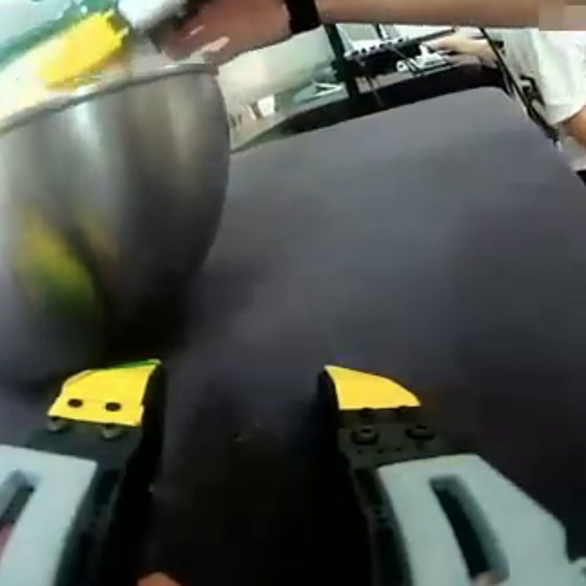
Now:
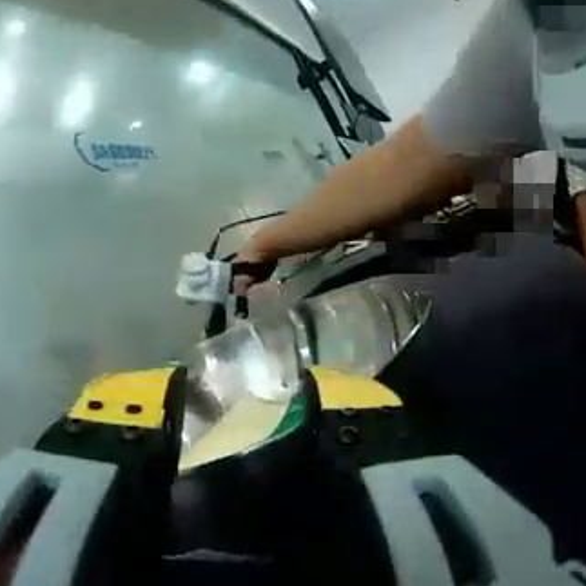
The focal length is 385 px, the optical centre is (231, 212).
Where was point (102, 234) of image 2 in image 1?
hidden
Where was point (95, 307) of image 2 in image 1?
hidden
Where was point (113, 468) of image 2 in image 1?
on the gripper
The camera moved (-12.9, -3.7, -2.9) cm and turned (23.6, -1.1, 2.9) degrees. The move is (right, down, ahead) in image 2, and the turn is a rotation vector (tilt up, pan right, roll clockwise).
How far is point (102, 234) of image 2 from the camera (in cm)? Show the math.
Match in image 1: hidden, so can't triangulate
Depth: about 72.5 cm
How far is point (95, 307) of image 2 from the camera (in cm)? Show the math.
Match in image 1: hidden, so can't triangulate
Depth: about 63.5 cm
